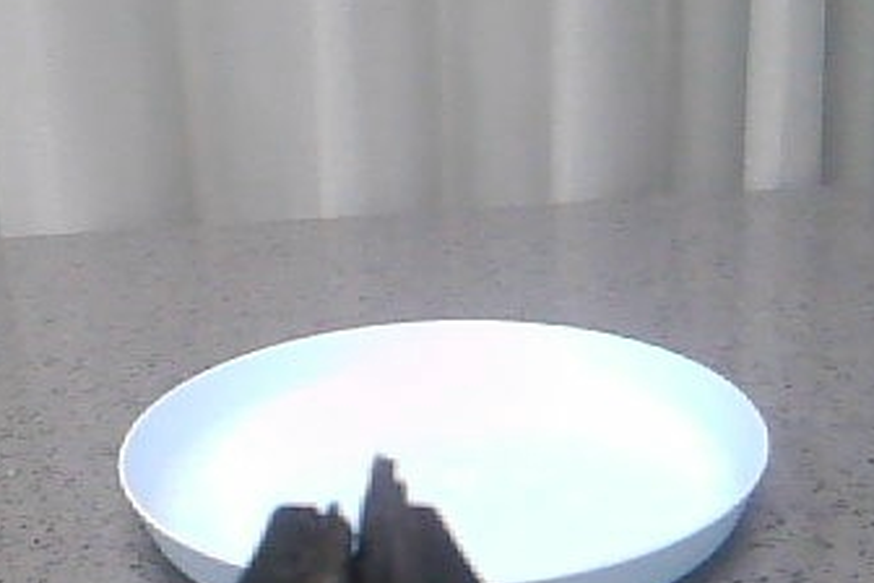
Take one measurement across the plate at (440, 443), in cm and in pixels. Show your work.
Real size ≈ 17.9 cm
Opposite edges: (132, 428), (749, 504)
Size in pixels = √((749 − 132)² + (504 − 428)²) = 622 px
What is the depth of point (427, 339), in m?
0.460
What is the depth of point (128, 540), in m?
0.363
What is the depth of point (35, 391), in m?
0.481
